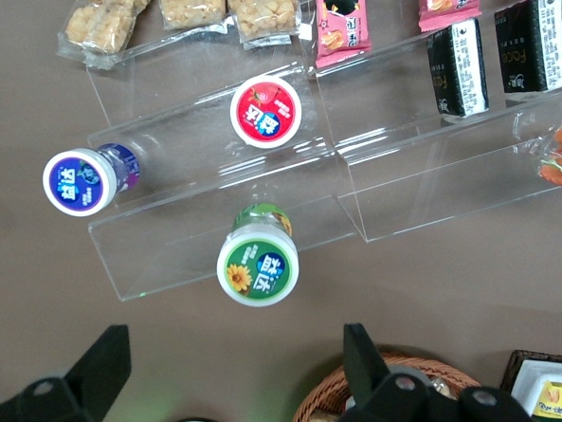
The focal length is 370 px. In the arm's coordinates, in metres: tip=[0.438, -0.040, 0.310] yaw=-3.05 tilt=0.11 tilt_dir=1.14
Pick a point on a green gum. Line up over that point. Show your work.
Green gum: pixel (259, 264)
Going straight down, the gripper lands at: (255, 254)
Offset right in the picture ≈ 0.002 m
Offset up in the picture ≈ -0.007 m
Picture right, in the arm's axes = (cos(yaw), sin(yaw)) = (cos(-3.05), sin(-3.05)) = (-0.996, -0.091)
Picture up, in the arm's axes = (-sin(yaw), cos(yaw)) = (0.091, -0.996)
Move = offset right × picture right + offset up × picture up = 0.002 × (-0.996, -0.091) + (-0.007) × (0.091, -0.996) = (-0.003, 0.007) m
Goal = tip + move = (0.438, -0.040) + (-0.003, 0.007) = (0.435, -0.033) m
Length of the move = √((-0.003)² + 0.007²) = 0.008 m
Lined up already (within 0.02 m)? 0.008 < 0.02, so yes
